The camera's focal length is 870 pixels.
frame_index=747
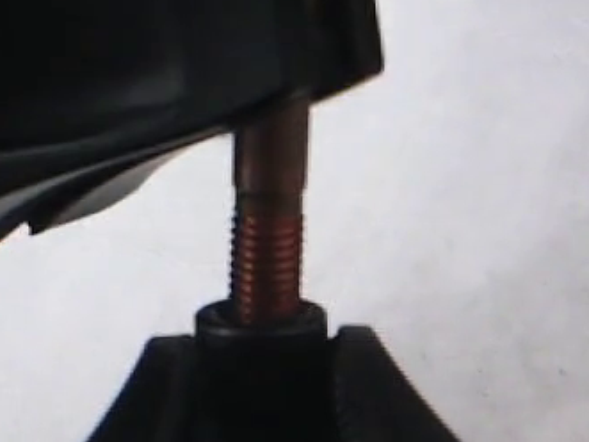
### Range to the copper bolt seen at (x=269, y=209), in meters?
around 0.108 m

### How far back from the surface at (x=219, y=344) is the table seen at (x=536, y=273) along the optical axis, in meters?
around 0.257 m

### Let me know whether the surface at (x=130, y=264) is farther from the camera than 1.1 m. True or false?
false

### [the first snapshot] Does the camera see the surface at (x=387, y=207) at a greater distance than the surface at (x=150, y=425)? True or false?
true

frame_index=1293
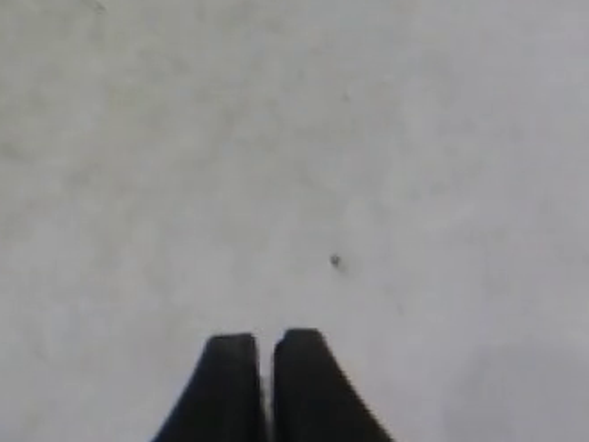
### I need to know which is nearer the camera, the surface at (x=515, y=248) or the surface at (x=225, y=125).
the surface at (x=515, y=248)

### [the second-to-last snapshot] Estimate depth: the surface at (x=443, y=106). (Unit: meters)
around 0.463 m

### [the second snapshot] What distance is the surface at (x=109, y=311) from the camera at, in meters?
around 0.209 m

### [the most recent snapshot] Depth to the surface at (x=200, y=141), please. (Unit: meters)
around 0.222 m

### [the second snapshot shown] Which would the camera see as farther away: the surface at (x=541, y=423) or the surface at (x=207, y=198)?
the surface at (x=207, y=198)

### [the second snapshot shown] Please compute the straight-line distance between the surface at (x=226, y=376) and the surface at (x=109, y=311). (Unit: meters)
around 0.102 m

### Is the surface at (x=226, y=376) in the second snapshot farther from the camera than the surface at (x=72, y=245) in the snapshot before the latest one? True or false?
false

